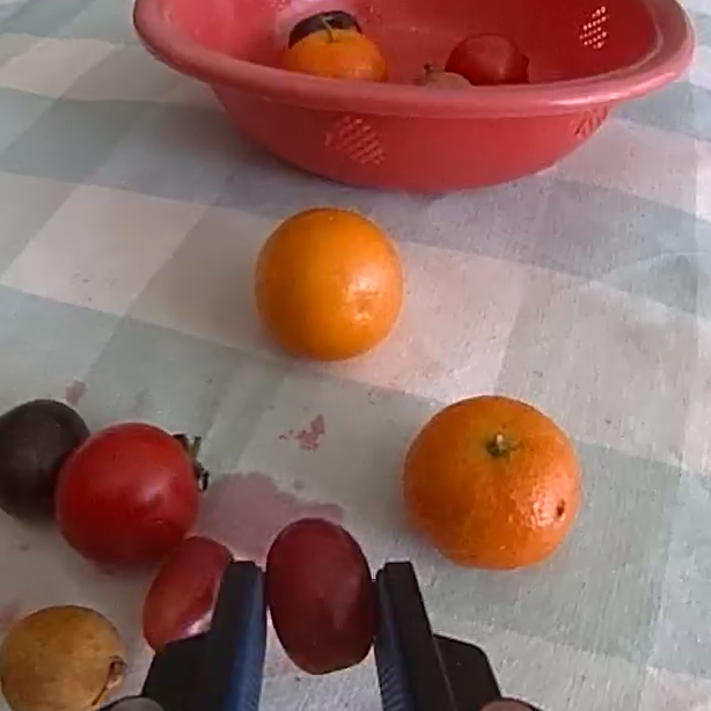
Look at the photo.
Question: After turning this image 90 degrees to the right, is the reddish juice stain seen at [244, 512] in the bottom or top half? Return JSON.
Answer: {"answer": "top"}

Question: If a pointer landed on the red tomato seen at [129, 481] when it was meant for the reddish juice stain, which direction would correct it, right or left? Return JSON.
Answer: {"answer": "right"}

